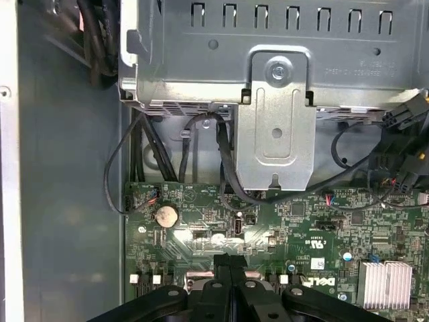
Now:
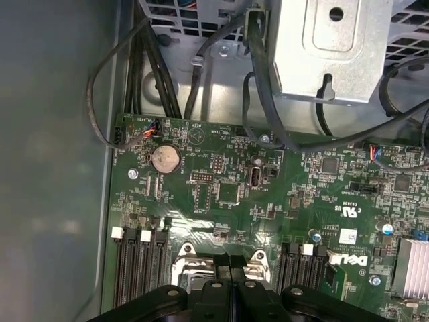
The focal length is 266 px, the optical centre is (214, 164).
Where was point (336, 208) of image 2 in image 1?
[306, 242]
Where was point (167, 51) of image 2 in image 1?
[161, 126]
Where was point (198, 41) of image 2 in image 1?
[185, 118]
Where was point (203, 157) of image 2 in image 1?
[196, 211]
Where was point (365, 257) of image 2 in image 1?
[333, 279]
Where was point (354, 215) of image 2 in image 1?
[321, 246]
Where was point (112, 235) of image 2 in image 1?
[130, 281]
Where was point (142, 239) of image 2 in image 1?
[154, 282]
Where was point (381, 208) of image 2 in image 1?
[342, 239]
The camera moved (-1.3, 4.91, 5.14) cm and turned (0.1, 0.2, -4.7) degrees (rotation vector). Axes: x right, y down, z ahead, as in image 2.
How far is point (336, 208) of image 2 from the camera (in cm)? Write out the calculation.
Match in image 1: (306, 242)
Lens distortion: small
Without the rotation = (306, 242) rotated by (-0.1, -0.2, 4.7) degrees = (298, 250)
Parallax in y = 250 - 208 = 42 px
Pixels from centre = 250 - 164 = 86 px
Depth = (focal length * move down - pixels from centre * move ahead) / parallax = (266 * 4.91 - 86 * 5.14) / 42 = (1306.06 - 442.04) / 42 = 864.02 / 42 = 20.6 cm
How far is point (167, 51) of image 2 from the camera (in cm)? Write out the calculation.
Match in image 1: (161, 126)
Lens distortion: small
Without the rotation = (161, 126) rotated by (-0.1, -0.2, 4.7) degrees = (163, 122)
Parallax in y = 122 - 51 = 71 px
Pixels from centre = 122 - 164 = -42 px
Depth = (focal length * move down - pixels from centre * move ahead) / parallax = (266 * 4.91 - (-42) * 5.14) / 71 = (1306.06 - (-215.88)) / 71 = 1521.94 / 71 = 21.4 cm
